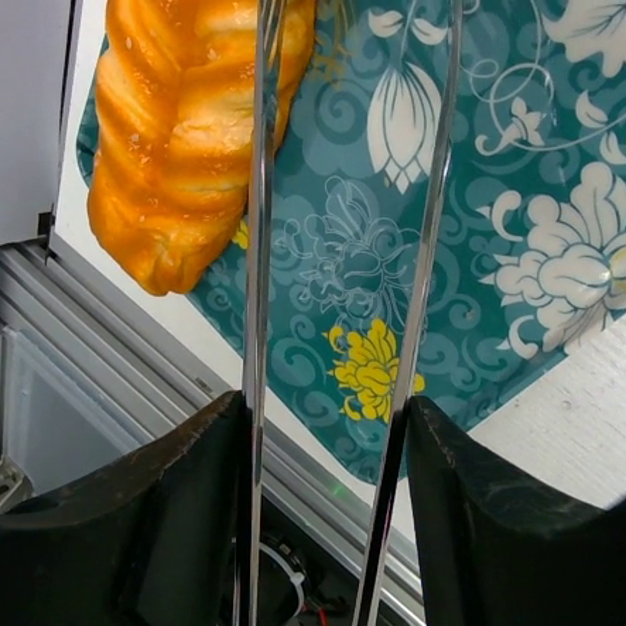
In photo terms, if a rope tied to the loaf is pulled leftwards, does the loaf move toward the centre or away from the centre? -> away from the centre
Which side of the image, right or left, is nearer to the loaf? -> left
